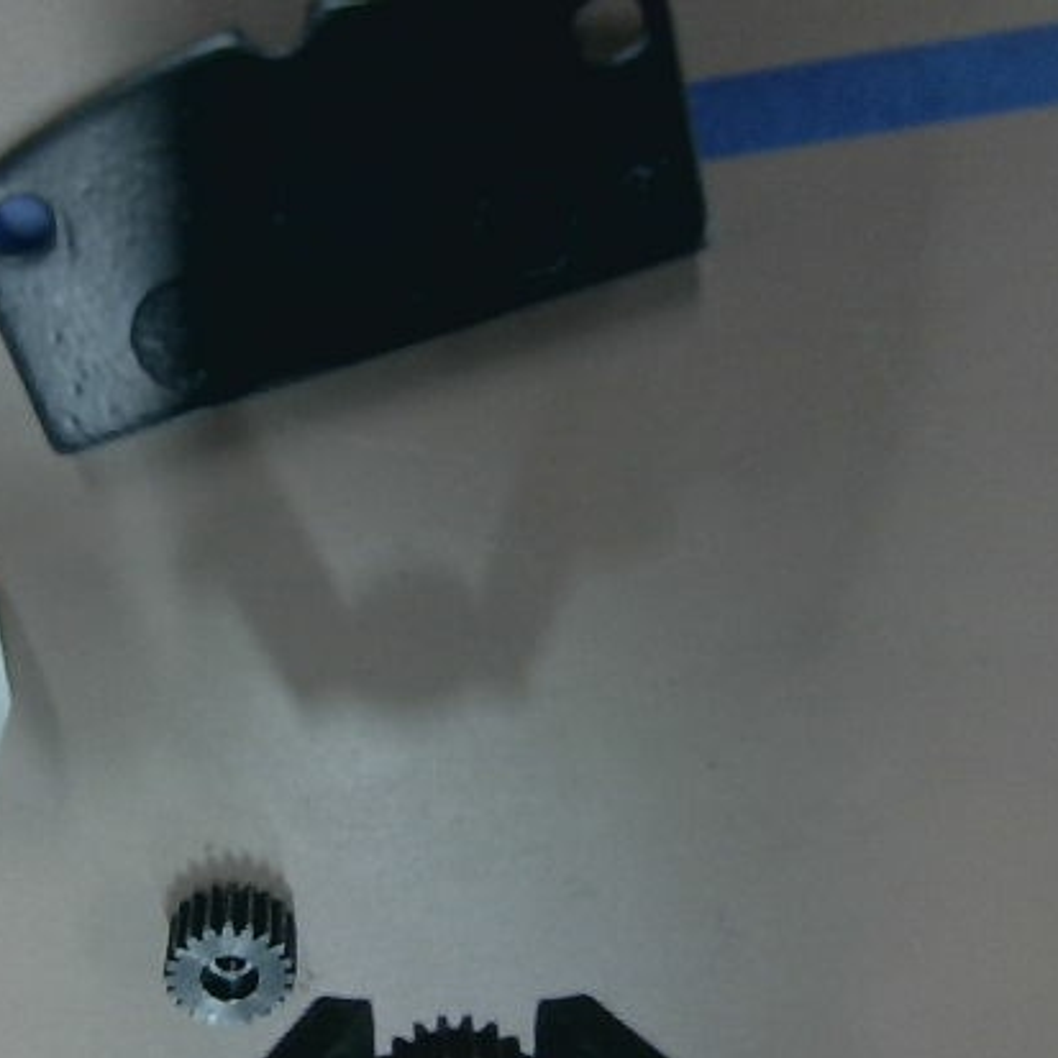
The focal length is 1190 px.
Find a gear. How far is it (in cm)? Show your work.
Location: (229, 967)
Opposite edges: (230, 885), (230, 1023)
Span in the image = 1023 - 885 = 138 px
Real span ≈ 2.2 cm
Depth = focal length × real span / span in the image = 1190 × 2.2 / 138 = 19.0 cm
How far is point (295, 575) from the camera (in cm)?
17.5
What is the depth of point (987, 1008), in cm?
21.9
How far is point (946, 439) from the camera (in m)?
0.172
